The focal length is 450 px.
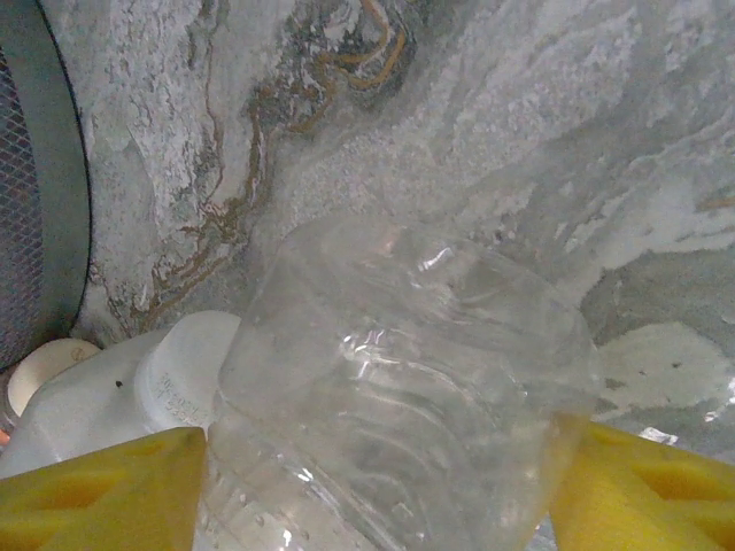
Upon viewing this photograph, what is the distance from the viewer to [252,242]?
0.136 m

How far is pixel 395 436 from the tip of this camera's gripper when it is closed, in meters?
0.015

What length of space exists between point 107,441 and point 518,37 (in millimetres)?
129

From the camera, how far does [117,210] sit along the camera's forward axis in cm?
16.0

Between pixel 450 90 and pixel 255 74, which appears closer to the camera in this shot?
pixel 450 90

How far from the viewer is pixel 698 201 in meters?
0.085

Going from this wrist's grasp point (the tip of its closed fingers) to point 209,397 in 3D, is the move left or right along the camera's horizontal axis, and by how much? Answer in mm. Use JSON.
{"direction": "left", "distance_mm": 40}

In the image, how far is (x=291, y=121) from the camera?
4.70 inches

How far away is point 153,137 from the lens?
143 mm

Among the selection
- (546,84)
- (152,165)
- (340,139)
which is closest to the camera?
(546,84)

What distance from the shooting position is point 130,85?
0.464 ft

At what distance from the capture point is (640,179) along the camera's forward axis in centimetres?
8.8

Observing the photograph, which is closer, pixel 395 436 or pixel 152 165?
pixel 395 436

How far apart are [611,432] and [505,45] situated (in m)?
0.080

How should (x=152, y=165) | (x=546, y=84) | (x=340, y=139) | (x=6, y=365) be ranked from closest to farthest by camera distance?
1. (x=546, y=84)
2. (x=340, y=139)
3. (x=152, y=165)
4. (x=6, y=365)

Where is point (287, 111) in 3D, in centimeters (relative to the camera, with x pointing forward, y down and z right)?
(11.9, -4.4, -2.2)

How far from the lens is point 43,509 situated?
0.219 ft

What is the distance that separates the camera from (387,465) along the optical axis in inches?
4.11

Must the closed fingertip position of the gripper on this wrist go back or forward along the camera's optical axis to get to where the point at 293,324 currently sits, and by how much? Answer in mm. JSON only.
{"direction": "forward", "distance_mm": 27}

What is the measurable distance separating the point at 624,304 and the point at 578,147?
0.035 meters

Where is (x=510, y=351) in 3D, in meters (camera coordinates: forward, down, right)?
(0.107, 0.018, 0.034)

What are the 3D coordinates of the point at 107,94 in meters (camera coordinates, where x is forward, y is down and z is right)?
(0.147, -0.060, -0.086)

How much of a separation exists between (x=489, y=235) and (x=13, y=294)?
6.42 inches

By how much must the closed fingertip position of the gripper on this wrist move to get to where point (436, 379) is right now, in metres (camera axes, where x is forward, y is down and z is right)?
(0.017, -0.010, 0.016)

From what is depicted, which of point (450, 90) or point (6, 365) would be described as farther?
point (6, 365)

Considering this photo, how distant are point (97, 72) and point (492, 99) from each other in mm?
129

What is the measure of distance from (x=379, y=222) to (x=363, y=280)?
0.051 ft
